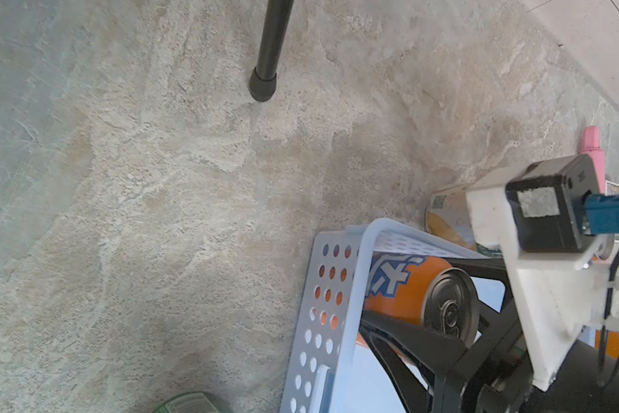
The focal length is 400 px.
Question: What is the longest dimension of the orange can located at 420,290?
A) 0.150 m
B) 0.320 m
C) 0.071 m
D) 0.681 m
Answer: C

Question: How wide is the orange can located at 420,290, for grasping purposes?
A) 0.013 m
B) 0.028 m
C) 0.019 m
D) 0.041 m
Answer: D

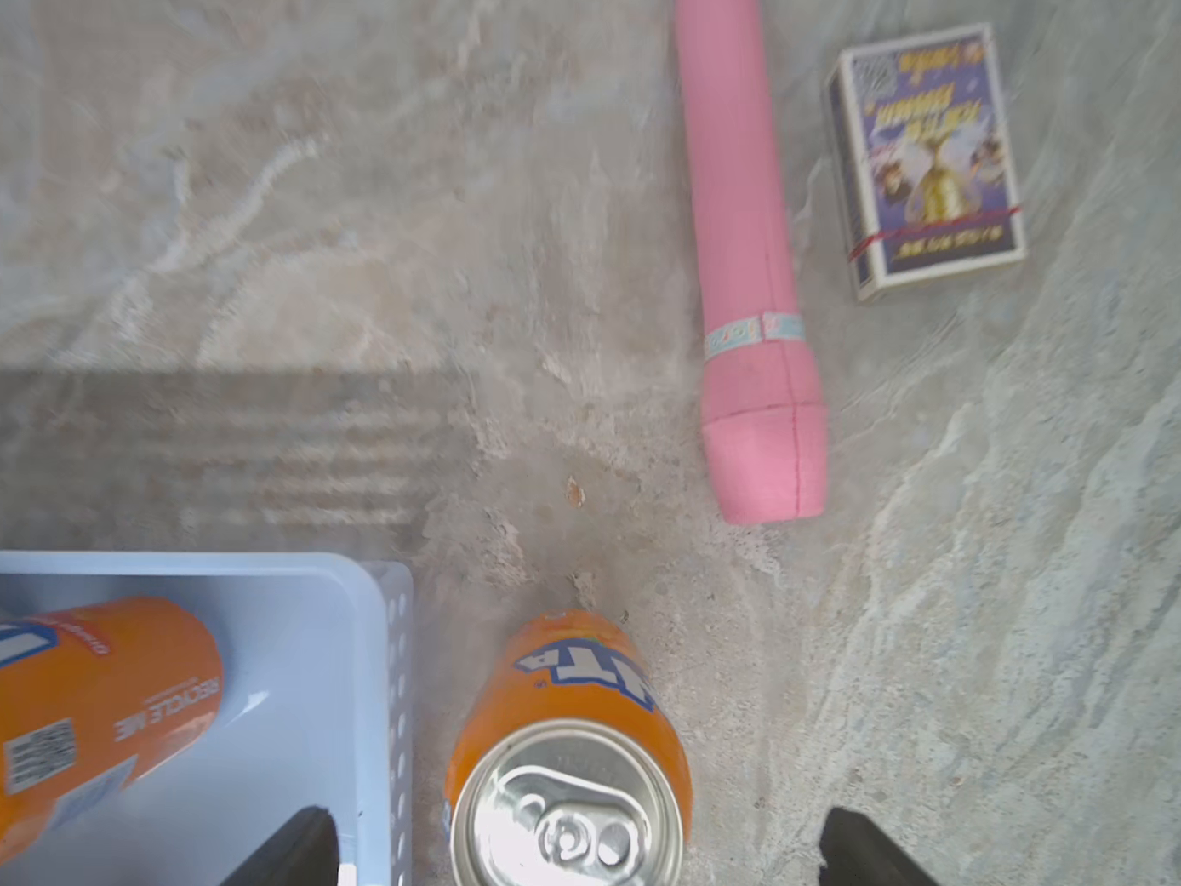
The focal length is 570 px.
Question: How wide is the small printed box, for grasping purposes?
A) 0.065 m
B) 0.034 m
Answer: A

